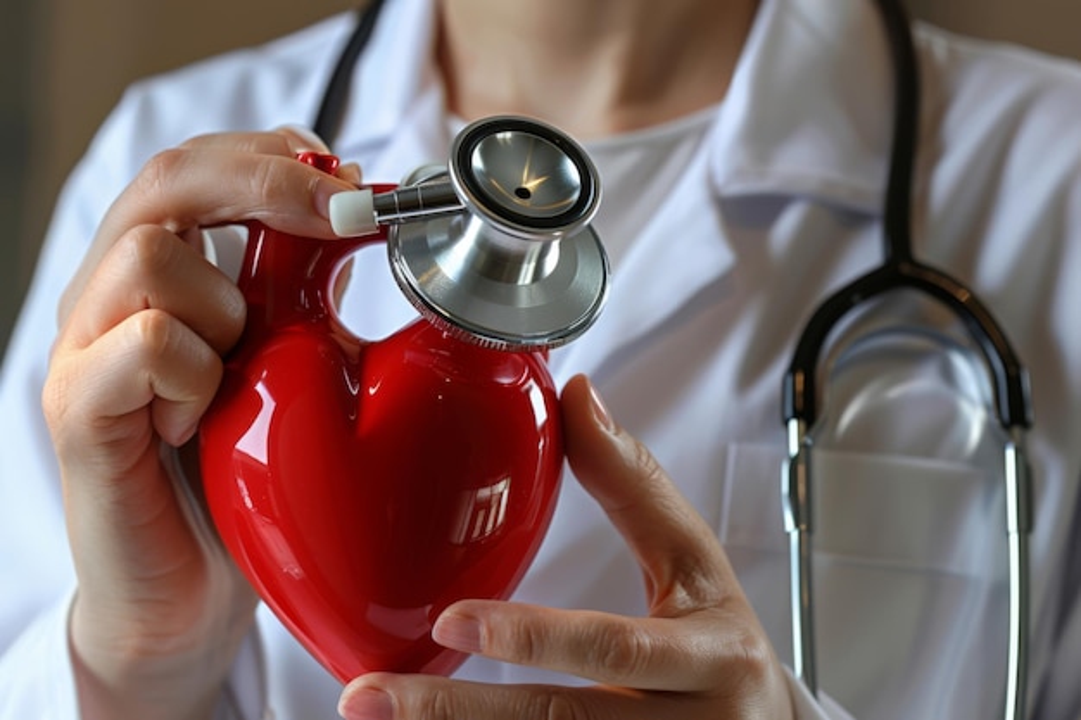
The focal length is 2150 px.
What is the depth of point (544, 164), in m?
0.491
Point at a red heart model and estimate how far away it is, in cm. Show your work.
Position in the image: (372, 467)
Edge pixels: (258, 228), (460, 663)
Size in the image = sqrt((460 - 258)^2 + (663 - 228)^2) = 480 px
Actual size: about 11.2 cm
Distance = focal length * actual size / size in the image = 2150 * 11.2 / 480 = 50.2 cm
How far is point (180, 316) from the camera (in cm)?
51.8
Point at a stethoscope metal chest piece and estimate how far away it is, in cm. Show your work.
Position in the image: (496, 237)
Edge pixels: (337, 195), (606, 271)
Size in the image = sqrt((606 - 337)^2 + (271 - 195)^2) = 280 px
Actual size: about 6.4 cm
Distance = focal length * actual size / size in the image = 2150 * 6.4 / 280 = 49.1 cm
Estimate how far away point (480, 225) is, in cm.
48.5
